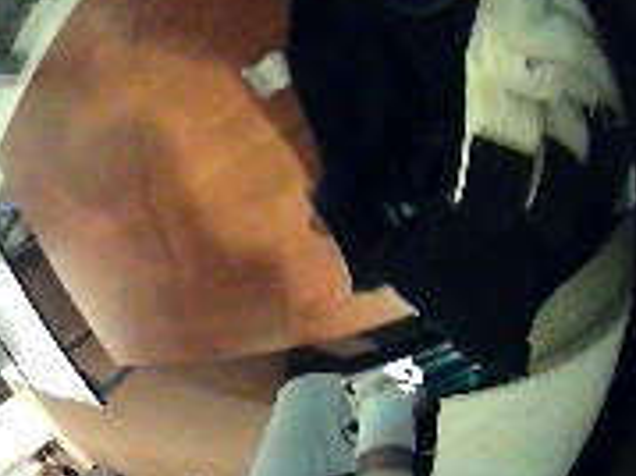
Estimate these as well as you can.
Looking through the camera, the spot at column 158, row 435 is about 198 cm away.
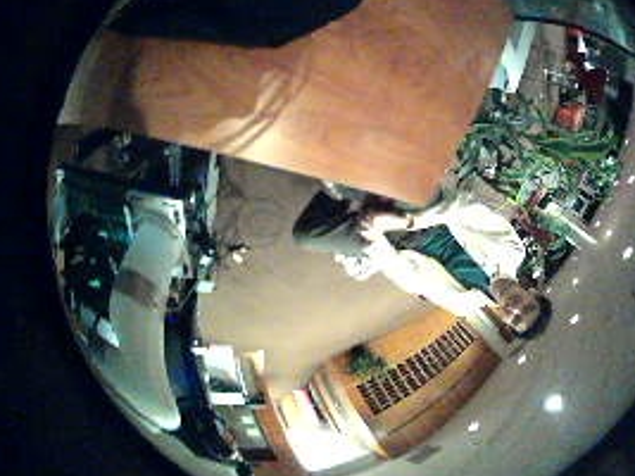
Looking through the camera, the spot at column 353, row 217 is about 70 cm away.
